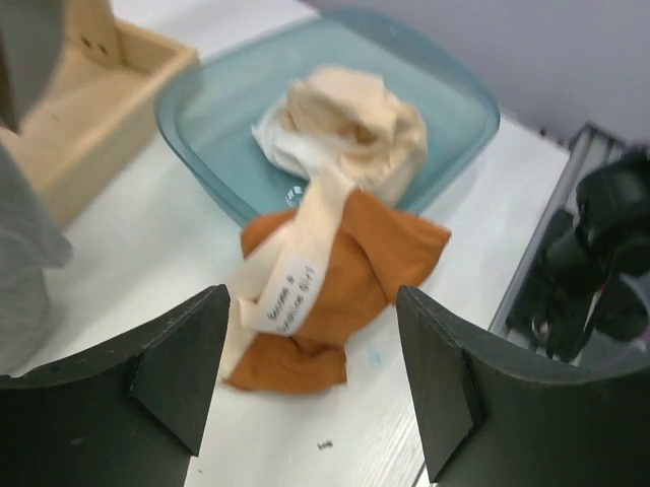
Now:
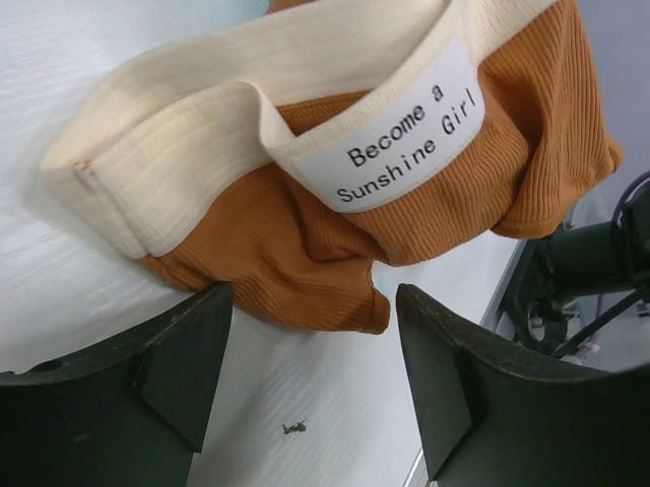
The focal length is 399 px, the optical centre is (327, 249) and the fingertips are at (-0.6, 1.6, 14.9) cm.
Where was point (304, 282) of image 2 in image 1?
[300, 369]
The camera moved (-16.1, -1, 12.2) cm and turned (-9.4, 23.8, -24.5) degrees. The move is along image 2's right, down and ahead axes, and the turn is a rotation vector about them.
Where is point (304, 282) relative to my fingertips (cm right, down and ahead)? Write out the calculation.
Match in image 1: (300, 369)
Lens distortion: small
Corrected for the turn = (300, 369) rotated by (9.4, -23.8, 24.5) degrees = (85, 251)
Disparity in x = 85 − 304 = -219 px
Pixels from centre = 85 − 327 = -242 px
Depth = (focal length × move right − pixels from centre × move ahead) / disparity = (399 × (-16.1) − (-242) × 12.2) / (-219) = (-6423.9 − (-2952.4)) / (-219) = -3471.5 / (-219) = 15.9 cm
Right of the camera = (x − centre x) × depth / focal length = (304 − 327) × 15.9 / 399 = -0.9 cm
Down from the camera = (y − centre y) × depth / focal length = (282 − 249) × 15.9 / 399 = 1.3 cm
Offset = (right, down, depth) − fingertips = (-0.9, 1.3, 15.9) − (-0.6, 1.6, 14.9) = (-0.3, -0.3, 1.0) cm
Would closing now pinch that exact spot? maybe
